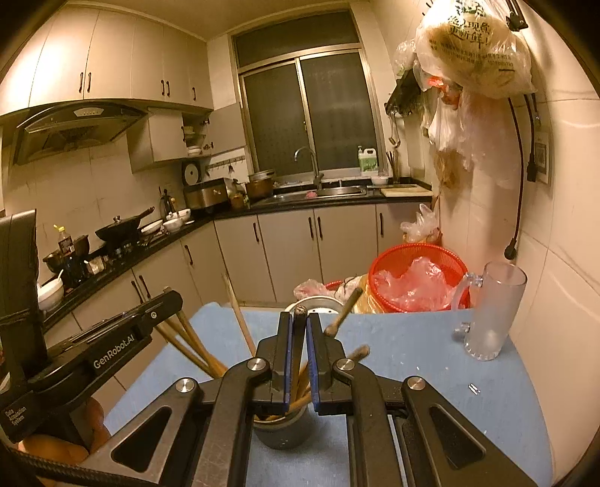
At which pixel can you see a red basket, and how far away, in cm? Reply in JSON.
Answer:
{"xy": [416, 277], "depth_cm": 59.4}

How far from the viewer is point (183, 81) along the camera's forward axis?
1.244 meters

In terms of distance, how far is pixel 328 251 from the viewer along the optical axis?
1422 mm

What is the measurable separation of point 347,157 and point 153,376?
6.169 ft

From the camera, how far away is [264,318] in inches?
19.04

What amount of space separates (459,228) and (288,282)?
1.144 meters

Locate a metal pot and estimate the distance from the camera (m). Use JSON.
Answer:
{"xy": [319, 304], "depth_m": 0.830}

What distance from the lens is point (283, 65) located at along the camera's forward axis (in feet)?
4.792

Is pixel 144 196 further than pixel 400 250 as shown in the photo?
Yes

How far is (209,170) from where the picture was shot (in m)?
1.944

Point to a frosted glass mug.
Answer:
(491, 311)

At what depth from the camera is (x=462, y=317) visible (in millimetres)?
366

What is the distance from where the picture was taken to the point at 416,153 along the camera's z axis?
119.6 cm

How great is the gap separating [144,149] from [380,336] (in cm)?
172.3

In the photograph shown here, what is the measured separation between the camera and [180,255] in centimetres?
123.3

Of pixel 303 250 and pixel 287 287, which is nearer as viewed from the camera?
pixel 303 250

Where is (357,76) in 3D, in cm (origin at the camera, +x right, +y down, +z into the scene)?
(50.3, -148.7, 139.1)

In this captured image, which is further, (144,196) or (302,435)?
(144,196)

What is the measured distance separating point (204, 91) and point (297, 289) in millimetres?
1896

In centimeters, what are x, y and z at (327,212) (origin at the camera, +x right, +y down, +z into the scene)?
(18.4, -27.3, 131.5)
